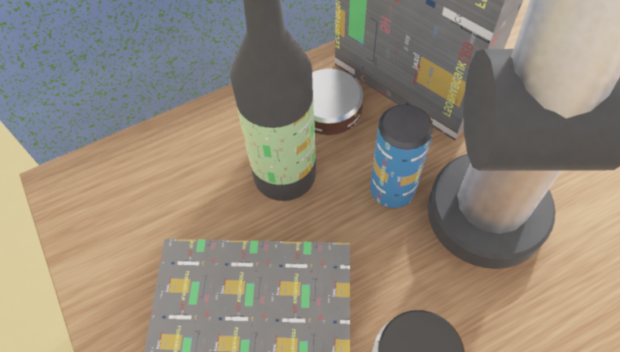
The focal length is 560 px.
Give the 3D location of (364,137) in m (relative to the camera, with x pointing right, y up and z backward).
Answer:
(0.068, 0.048, -0.700)

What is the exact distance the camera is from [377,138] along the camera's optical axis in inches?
22.10

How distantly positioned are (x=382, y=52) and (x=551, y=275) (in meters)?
0.314

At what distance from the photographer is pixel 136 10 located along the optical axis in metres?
0.729

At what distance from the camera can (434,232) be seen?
2.053ft

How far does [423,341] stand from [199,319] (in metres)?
0.230

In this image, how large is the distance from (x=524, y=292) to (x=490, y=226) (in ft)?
0.273

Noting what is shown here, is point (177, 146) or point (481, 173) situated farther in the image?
point (177, 146)

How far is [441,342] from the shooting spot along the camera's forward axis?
448 millimetres

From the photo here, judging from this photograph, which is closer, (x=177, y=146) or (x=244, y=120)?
(x=244, y=120)

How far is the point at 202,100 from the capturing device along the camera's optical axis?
73.5cm

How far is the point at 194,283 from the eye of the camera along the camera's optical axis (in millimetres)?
579

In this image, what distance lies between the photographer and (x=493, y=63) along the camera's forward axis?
43.2 cm

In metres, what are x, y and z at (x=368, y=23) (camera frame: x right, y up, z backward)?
(0.067, 0.177, -0.649)

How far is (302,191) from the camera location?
0.651 metres

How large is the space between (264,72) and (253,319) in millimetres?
246

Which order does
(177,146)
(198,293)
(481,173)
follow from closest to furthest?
(481,173) < (198,293) < (177,146)
